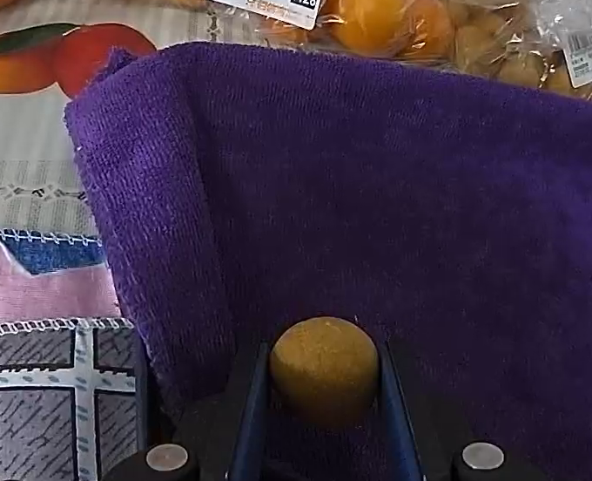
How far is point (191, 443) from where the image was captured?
3.29 inches

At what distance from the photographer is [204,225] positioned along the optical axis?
4.89 inches

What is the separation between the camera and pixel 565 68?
0.21 metres

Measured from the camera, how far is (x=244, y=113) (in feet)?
0.49

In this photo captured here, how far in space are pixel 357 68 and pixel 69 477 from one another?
0.14 metres

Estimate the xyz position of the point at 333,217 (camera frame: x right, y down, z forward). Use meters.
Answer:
(0.011, -0.007, 0.164)

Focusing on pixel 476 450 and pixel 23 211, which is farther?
pixel 23 211

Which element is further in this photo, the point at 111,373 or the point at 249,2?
the point at 249,2

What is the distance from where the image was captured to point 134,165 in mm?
124

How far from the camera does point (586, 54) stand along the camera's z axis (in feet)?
0.70

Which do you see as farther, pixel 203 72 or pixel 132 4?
pixel 132 4

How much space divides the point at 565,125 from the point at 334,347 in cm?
14.0

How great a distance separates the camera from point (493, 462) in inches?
2.96

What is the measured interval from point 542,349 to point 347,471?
3.09 inches

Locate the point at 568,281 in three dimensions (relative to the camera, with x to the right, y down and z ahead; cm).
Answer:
(9.9, 1.6, 17.7)

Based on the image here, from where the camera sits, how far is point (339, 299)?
0.15m

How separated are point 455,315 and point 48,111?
0.502 feet
